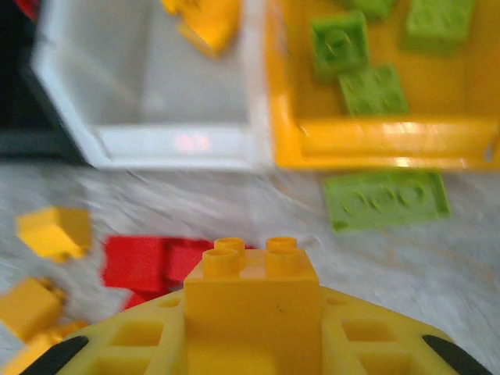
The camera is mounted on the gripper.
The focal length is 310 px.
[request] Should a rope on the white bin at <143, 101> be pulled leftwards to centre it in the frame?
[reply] No
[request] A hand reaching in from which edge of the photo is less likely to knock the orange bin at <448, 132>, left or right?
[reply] Left
